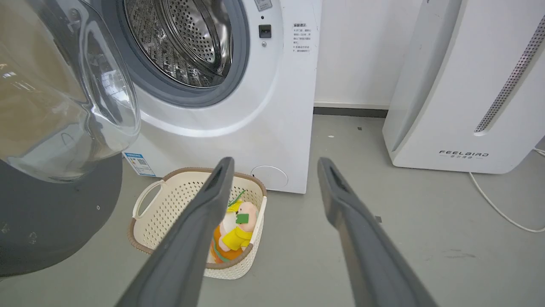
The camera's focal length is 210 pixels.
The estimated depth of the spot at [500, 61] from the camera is 44.1 centimeters.
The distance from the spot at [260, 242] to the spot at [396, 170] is 53.7 centimeters.
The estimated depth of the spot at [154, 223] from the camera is 53.4 centimeters.
